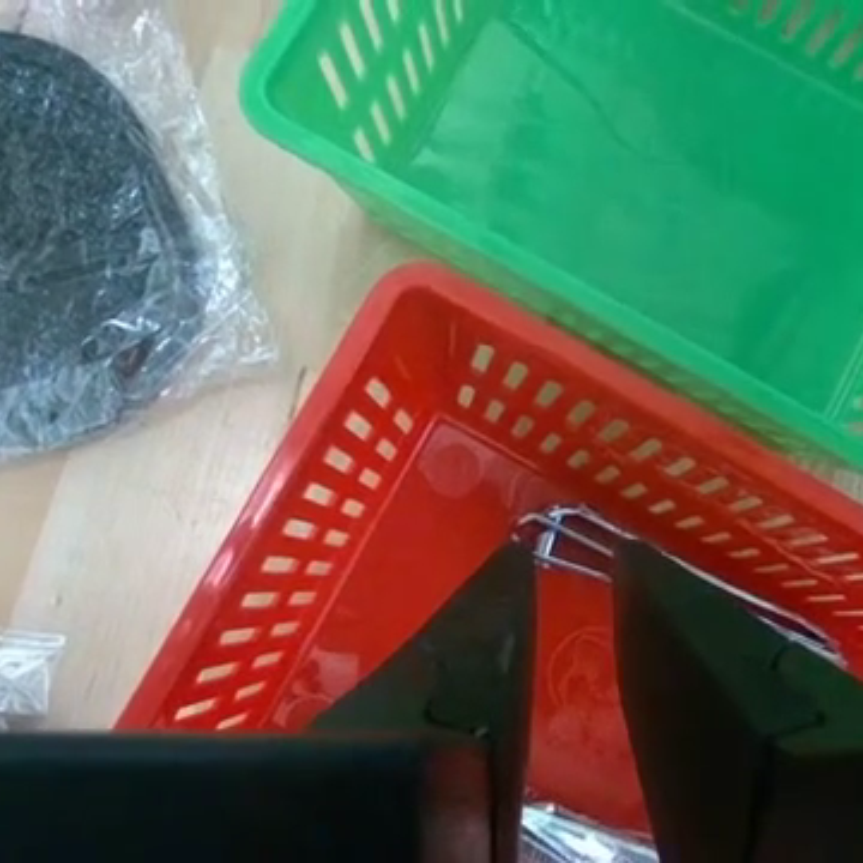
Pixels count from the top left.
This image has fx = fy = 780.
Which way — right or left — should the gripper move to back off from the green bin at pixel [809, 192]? left
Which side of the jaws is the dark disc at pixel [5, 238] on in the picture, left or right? left
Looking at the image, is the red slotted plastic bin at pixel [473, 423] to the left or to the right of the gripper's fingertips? left
